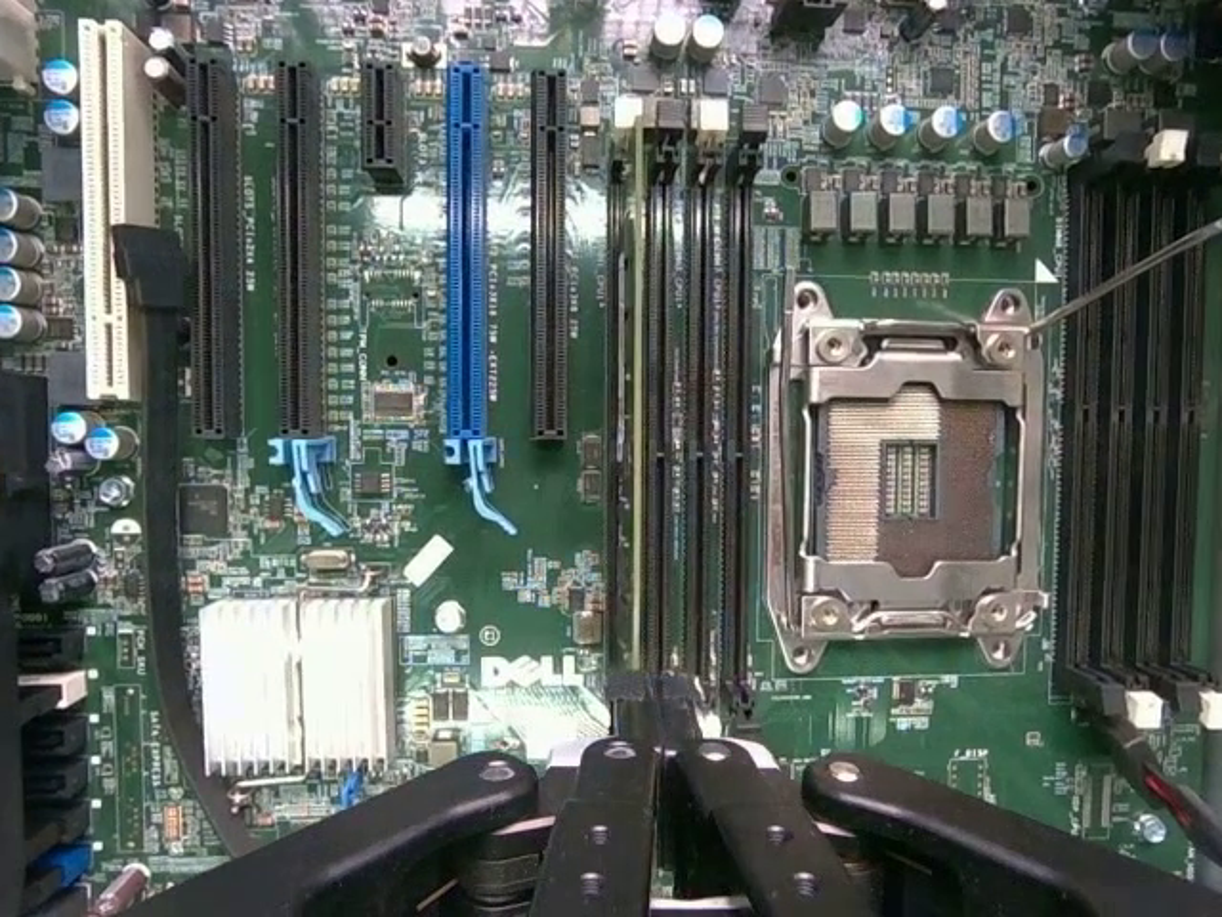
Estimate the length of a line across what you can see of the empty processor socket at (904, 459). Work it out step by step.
Real size ≈ 8.3 cm
Endpoints: (903, 322), (906, 636)
Apparent size = √((906 - 903)² + (636 - 322)²) = 314 px
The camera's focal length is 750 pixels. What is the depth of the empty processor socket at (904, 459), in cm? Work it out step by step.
Distance from the camera = focal length × real size / apparent size = 750 × 8.3 / 314 = 19.8 cm
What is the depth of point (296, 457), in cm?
17.5
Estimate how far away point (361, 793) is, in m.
0.193
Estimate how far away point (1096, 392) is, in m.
0.204
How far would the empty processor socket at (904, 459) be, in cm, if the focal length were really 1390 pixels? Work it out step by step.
Distance from the camera = focal length × real size / apparent size = 1390 × 8.3 / 314 = 36.7 cm
